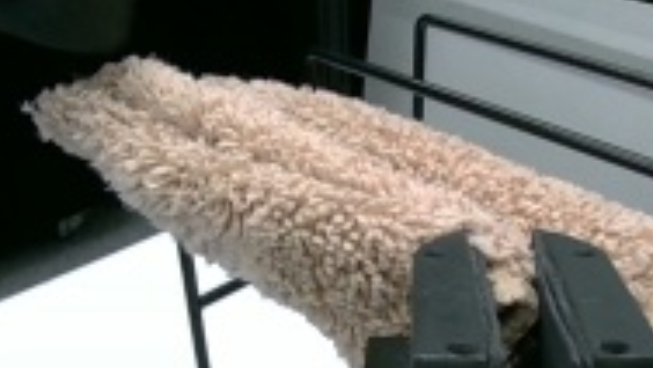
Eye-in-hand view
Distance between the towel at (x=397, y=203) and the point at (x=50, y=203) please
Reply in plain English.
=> The vector from the towel at (x=397, y=203) to the point at (x=50, y=203) has a length of 169 cm.
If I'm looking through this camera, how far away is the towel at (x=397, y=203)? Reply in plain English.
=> Measured from the camera, the towel at (x=397, y=203) is 13 cm away.
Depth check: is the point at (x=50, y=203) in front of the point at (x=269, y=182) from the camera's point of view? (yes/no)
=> no
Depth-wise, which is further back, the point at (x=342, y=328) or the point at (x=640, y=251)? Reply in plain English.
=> Comparing the point at (x=640, y=251) and the point at (x=342, y=328), the more distant object is the point at (x=342, y=328).
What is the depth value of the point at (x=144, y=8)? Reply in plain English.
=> In this image, the depth of the point at (x=144, y=8) is roughly 150 cm.
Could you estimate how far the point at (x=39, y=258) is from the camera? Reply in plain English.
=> The point at (x=39, y=258) appears at a camera distance of 175 cm.
